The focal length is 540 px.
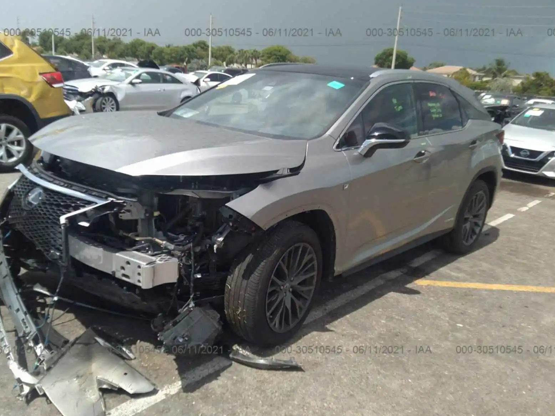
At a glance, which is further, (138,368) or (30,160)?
(30,160)

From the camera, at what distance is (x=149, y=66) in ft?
80.5

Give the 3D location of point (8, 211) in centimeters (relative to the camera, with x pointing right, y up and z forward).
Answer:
(-186, -2, 373)

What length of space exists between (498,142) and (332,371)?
3.72 metres

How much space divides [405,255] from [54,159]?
3768 mm

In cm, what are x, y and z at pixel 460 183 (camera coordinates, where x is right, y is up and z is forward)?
(179, 24, 537)

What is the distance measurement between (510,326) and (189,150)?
3041mm

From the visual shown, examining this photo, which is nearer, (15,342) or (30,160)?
(15,342)

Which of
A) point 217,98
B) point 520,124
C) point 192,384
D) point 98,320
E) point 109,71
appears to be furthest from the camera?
point 109,71

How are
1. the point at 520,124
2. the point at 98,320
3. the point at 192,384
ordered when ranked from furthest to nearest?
the point at 520,124 → the point at 98,320 → the point at 192,384

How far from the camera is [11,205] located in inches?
145

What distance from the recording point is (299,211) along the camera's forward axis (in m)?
3.49

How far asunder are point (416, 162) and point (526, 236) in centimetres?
353

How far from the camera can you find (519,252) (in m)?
6.50

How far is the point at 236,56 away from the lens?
7902cm

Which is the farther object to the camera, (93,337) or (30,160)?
(30,160)

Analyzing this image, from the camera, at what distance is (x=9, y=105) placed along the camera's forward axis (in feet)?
24.8

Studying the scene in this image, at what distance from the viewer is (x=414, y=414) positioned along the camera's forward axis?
10.5 ft

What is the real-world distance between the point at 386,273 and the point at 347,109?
1936 mm

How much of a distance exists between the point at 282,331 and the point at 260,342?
0.63ft

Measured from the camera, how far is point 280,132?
3.96 meters

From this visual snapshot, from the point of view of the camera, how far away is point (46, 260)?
12.2 feet

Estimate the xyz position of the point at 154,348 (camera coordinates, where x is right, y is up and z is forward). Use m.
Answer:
(-0.81, -0.92, 3.55)
